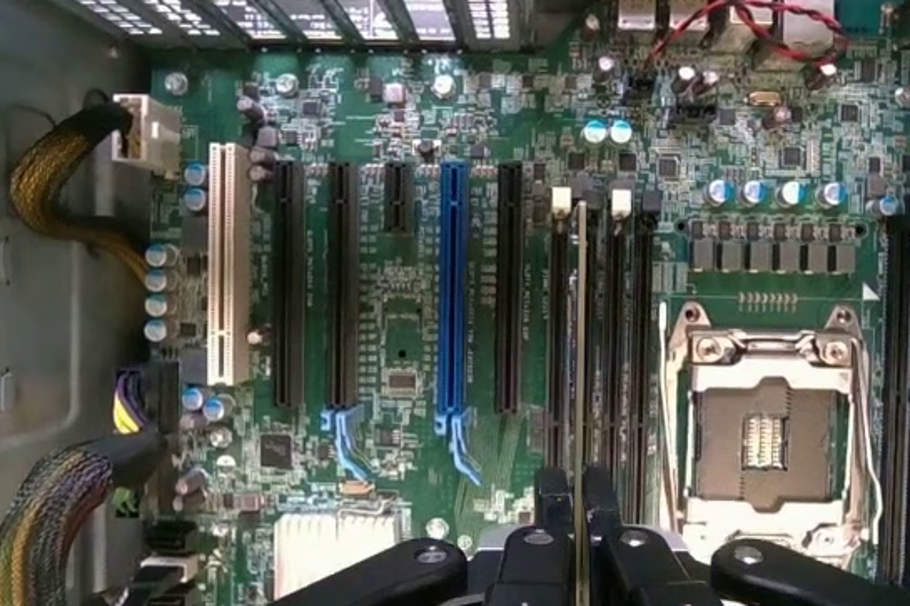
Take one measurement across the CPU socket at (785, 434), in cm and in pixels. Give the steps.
Actual size ≈ 7.4 cm
Edges: (670, 434), (869, 434)
Apparent size = 869 − 670 = 199 px
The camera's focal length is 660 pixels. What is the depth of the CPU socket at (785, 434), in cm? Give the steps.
Distance from the camera = focal length × actual size ÷ apparent size = 660 × 7.4 ÷ 199 = 24.5 cm
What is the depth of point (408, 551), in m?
0.10
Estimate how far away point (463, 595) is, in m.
0.10
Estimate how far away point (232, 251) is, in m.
0.23
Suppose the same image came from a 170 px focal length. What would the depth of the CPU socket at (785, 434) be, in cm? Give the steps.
Distance from the camera = focal length × actual size ÷ apparent size = 170 × 7.4 ÷ 199 = 6.3 cm
